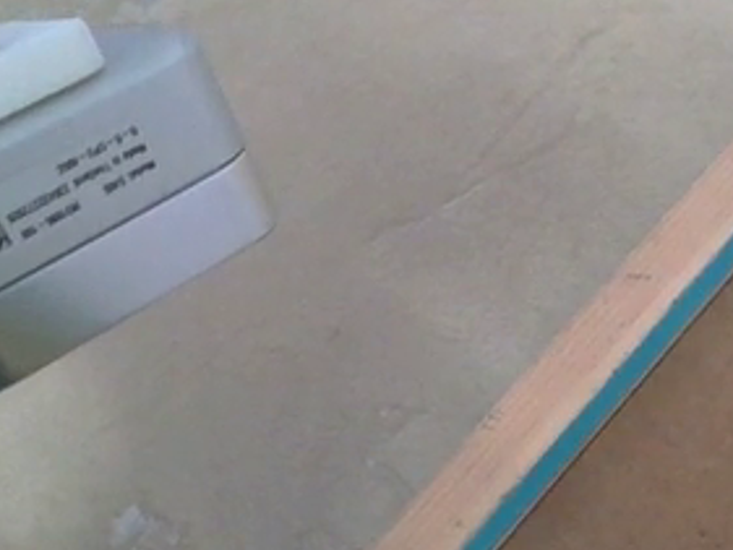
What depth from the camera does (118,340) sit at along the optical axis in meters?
0.256

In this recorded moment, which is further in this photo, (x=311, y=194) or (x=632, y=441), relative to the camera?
(x=311, y=194)

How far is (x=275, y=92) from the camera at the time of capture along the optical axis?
0.292m

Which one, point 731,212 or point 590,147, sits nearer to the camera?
point 731,212

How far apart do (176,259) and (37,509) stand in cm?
14.2

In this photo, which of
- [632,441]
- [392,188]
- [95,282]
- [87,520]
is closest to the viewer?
[95,282]

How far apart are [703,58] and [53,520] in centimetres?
18.3

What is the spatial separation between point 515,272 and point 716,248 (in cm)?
4.6

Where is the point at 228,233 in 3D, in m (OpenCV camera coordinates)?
(-0.015, -0.004, 0.114)

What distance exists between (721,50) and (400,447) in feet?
0.401

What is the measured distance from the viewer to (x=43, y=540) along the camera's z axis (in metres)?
0.226

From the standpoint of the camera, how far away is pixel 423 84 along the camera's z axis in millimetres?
272

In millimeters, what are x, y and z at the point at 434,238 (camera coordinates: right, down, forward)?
(16, -8, 238)

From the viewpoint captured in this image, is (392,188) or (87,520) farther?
(392,188)

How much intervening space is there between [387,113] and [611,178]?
67 mm

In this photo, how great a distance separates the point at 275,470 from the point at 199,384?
3.3 centimetres

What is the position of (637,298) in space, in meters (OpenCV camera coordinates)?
(0.052, 0.004, 0.192)

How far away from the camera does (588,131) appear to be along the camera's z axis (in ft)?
0.792

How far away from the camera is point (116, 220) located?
108 millimetres

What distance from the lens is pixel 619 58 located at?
0.252 meters

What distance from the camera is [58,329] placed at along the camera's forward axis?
108 mm

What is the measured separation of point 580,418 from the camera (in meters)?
0.181

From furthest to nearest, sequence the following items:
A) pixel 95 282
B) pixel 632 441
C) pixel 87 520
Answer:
pixel 87 520
pixel 632 441
pixel 95 282
